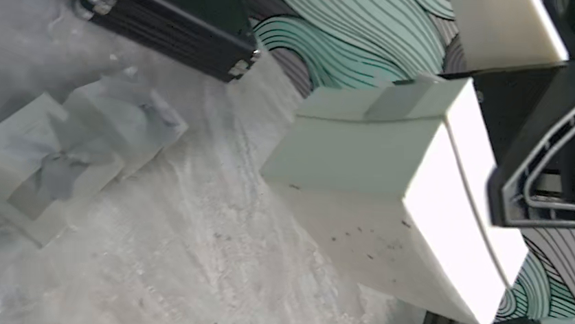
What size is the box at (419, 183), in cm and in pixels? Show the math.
Real span ~ 10.1 cm
Opposite edges: (296, 116), (524, 241)
Span in pixels = sqrt((524 - 296)**2 + (241 - 116)**2) = 260 px
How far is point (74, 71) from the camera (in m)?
0.424
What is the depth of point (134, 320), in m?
0.332
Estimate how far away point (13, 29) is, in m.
0.401
